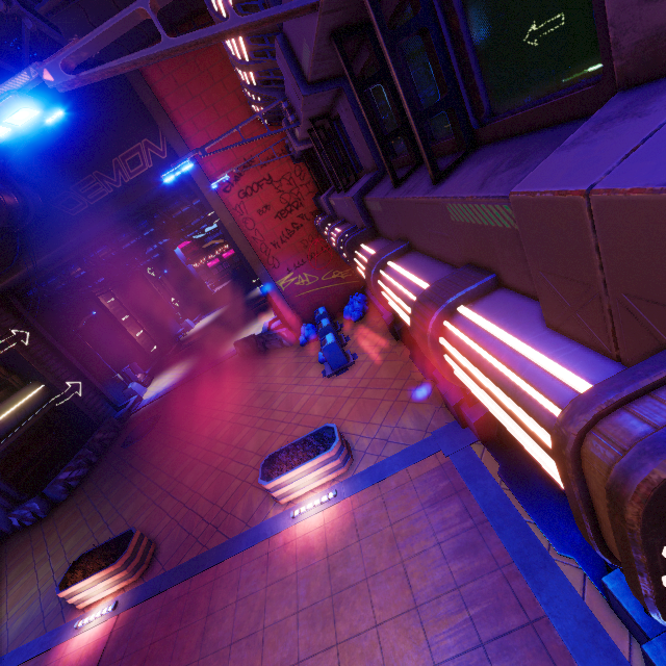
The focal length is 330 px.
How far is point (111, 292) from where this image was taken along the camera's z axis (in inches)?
1080

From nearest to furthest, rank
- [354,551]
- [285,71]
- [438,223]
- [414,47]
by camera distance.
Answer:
[438,223], [414,47], [285,71], [354,551]

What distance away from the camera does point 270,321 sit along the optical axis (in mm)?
20828

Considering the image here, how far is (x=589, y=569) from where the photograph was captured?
4.48 m

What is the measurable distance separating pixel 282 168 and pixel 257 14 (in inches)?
480

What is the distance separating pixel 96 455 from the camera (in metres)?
17.0

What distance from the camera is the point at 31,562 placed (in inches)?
469

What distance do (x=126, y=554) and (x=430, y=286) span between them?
10.1 metres

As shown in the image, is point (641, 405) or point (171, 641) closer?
point (641, 405)

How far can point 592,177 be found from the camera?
113 centimetres

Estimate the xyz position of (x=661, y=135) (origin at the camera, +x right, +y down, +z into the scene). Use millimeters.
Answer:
(1010, -607, 1024)

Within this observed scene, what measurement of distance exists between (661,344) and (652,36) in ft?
3.63

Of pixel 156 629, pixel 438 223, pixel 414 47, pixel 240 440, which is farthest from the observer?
pixel 240 440

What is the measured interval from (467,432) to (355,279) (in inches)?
404

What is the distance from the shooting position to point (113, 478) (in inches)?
563

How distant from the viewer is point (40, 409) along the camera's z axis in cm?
1797

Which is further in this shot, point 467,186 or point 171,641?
point 171,641

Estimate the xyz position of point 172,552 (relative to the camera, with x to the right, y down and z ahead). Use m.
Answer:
(-4.24, 5.78, 8.78)

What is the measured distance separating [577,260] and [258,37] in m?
7.64

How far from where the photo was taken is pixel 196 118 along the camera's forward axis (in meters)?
13.0

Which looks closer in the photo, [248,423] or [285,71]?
[285,71]

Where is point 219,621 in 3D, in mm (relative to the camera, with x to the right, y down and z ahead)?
(-2235, 5664, 6531)

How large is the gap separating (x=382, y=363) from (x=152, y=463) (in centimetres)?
1030
